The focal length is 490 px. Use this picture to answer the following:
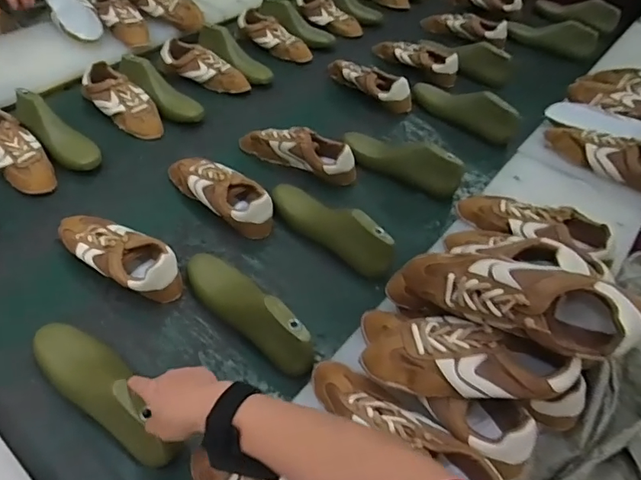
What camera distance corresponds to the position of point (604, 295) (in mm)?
537

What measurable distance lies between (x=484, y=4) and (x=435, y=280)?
139.6 centimetres

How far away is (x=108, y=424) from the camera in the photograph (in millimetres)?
581

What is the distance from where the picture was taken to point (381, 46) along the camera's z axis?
1.371m

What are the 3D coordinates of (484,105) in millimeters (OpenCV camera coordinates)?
(358, -305, 1167)

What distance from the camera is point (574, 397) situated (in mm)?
654

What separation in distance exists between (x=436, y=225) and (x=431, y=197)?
0.192 feet

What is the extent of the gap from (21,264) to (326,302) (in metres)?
0.493

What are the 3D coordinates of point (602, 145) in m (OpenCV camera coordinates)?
(0.548, -0.192, 1.075)

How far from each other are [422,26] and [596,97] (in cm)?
56.8

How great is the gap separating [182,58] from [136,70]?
0.447ft

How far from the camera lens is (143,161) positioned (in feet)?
3.075

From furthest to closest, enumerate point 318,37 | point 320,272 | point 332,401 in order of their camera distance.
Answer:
point 318,37 → point 320,272 → point 332,401

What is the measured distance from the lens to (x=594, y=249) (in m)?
0.849

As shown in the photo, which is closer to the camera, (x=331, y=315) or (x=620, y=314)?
(x=620, y=314)

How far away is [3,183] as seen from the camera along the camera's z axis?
827 millimetres

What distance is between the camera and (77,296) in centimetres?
70.9

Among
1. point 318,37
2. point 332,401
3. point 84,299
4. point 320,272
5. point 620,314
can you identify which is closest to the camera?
point 620,314

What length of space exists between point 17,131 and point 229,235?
461mm

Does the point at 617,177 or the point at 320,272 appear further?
the point at 617,177

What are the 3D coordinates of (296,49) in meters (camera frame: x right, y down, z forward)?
(-0.069, -0.502, 1.278)

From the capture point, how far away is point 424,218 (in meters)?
0.954

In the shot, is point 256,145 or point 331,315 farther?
point 256,145
